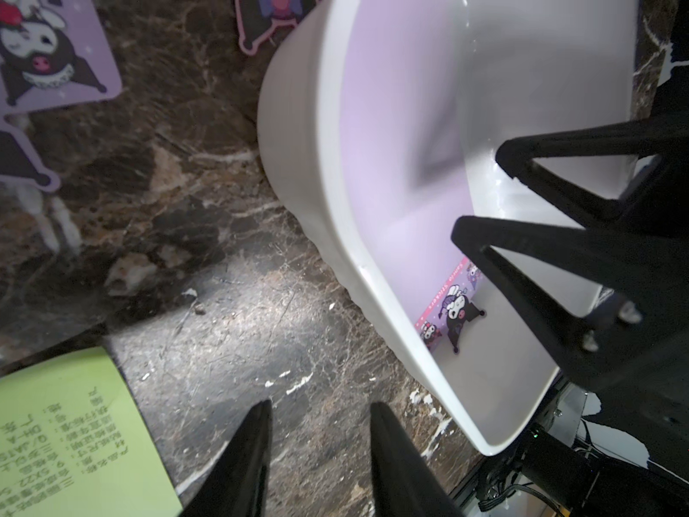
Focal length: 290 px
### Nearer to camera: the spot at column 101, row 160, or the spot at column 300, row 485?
the spot at column 101, row 160

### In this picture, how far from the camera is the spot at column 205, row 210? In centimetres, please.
10.7 centimeters

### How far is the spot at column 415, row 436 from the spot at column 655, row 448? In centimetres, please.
63.5 centimeters

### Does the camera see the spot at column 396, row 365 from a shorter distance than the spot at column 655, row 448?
yes

